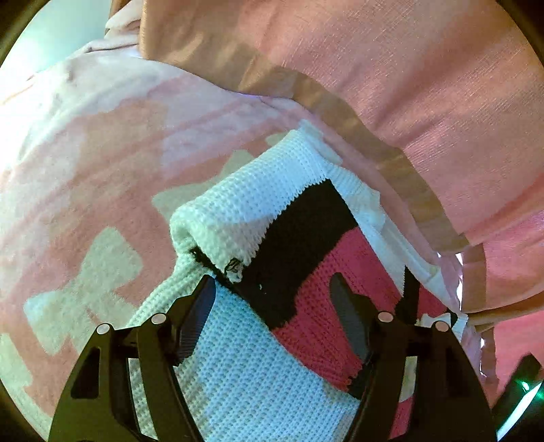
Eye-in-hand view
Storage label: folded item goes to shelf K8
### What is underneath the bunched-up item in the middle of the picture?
a multicoloured patterned cloth

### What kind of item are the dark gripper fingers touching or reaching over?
a piece of clothing

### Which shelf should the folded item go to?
shelf K8

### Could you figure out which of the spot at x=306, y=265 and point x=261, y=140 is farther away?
point x=261, y=140

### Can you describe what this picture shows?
Dark gripper fingers reach over a partly folded white, black and dark red garment lying on a patterned cloth in pink, tan and pale tones.

